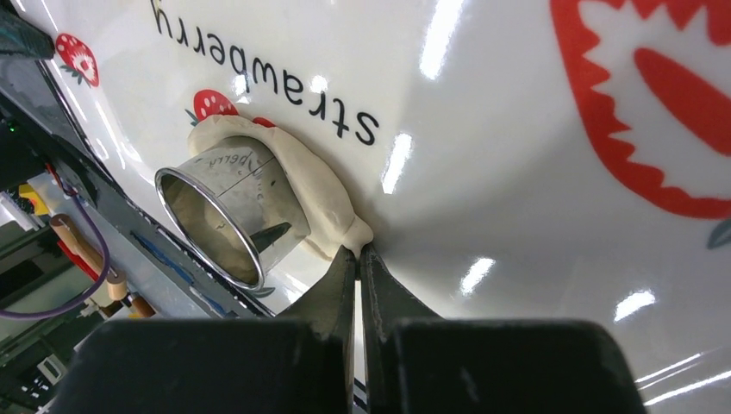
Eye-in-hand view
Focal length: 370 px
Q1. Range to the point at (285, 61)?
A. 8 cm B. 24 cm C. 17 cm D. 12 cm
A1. D

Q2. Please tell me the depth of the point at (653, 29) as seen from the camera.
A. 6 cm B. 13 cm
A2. A

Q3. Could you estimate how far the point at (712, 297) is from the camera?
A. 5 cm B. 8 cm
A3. B

